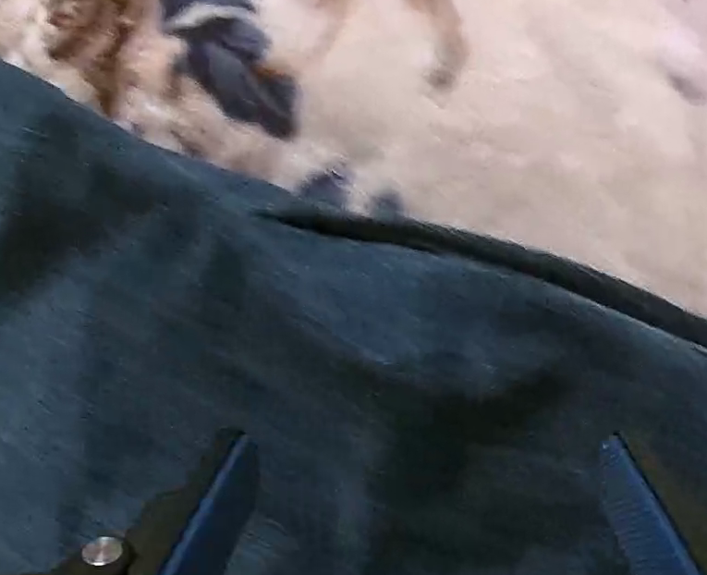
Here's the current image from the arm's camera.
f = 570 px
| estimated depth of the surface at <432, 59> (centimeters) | 16.8 |
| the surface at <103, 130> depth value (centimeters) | 16.7 |
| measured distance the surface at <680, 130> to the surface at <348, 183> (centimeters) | 10.6 |
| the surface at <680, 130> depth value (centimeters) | 15.1 |
